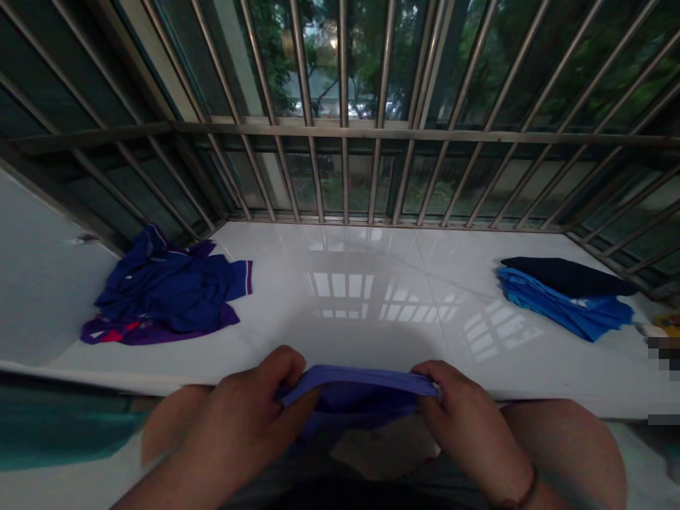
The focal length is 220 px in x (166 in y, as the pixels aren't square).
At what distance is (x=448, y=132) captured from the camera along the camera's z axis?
57.0 cm

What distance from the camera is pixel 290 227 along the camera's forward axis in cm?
97.4

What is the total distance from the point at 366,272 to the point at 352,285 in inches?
6.97

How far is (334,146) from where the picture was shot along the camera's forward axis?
0.738 meters

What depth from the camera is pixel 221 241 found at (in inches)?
40.60

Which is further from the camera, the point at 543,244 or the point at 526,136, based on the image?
the point at 543,244

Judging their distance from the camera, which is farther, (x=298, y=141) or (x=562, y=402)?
(x=298, y=141)

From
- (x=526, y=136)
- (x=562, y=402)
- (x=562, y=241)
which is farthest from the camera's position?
(x=562, y=241)

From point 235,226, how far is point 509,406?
1172 millimetres

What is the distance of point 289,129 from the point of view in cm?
62.7

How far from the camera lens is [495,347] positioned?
1.600 metres

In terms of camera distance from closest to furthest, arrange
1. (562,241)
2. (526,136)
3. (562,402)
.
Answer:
(562,402), (526,136), (562,241)

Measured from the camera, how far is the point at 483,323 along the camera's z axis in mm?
1754

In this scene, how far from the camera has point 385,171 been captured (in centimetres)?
78.3

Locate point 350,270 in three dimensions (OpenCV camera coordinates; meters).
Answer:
(0.067, 0.114, 1.256)

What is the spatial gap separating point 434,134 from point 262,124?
489 mm

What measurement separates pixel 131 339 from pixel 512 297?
0.949 metres

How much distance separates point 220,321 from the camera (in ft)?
1.869

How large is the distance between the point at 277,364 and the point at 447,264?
98.3cm

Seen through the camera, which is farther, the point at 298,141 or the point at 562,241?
the point at 562,241

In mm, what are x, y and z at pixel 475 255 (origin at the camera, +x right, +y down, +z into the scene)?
(620, 4, 947)

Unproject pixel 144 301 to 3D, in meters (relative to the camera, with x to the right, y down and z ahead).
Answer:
(-0.486, 0.151, 0.607)

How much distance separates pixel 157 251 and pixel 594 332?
113.5 centimetres
